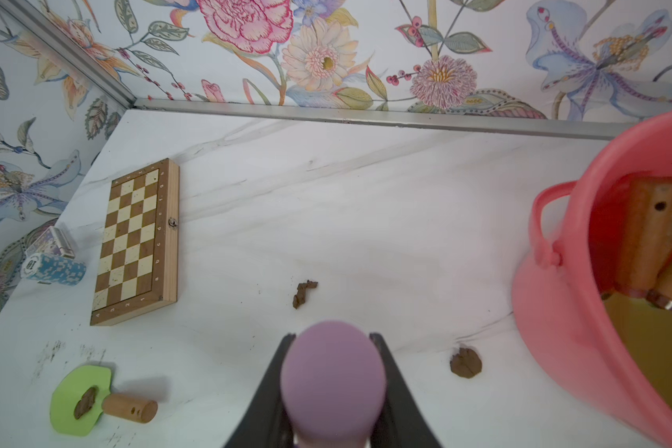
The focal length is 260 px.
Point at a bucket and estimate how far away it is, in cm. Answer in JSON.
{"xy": [568, 332], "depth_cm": 19.4}
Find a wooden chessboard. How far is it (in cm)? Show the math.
Location: (137, 274)
Opposite edges: (133, 316), (136, 171)
Apparent span = sqrt((136 - 133)^2 + (316 - 171)^2) = 145 px
Actual span: about 24.0 cm
Depth = focal length * actual span / apparent span = 260 * 24.0 / 145 = 43.0 cm
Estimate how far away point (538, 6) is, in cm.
28.9
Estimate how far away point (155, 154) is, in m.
0.541
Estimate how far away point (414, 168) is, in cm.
38.9
